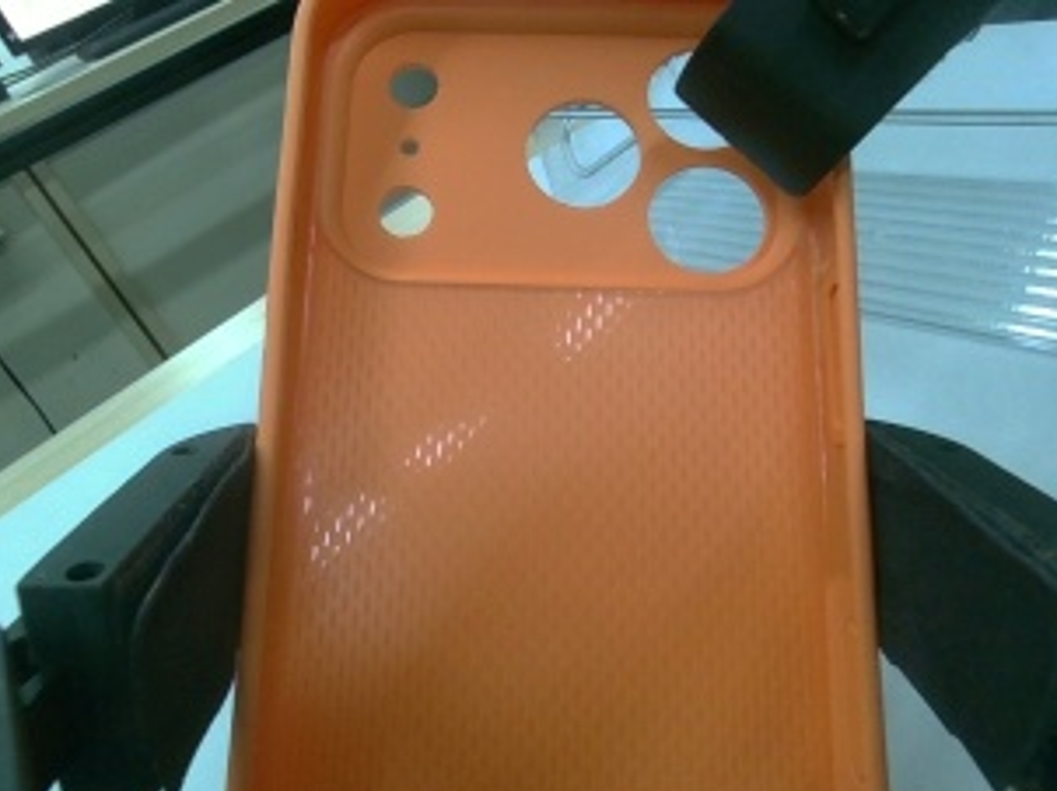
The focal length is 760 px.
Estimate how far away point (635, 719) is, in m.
0.086
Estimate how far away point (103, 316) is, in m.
1.394
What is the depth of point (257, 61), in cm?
143.5
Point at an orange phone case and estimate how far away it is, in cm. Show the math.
Location: (558, 635)
Opposite edges: (264, 420), (859, 420)
Span in the image = 859 - 264 = 595 px
True span: about 6.8 cm
Depth = focal length * true span / span in the image = 760 * 6.8 / 595 = 8.7 cm
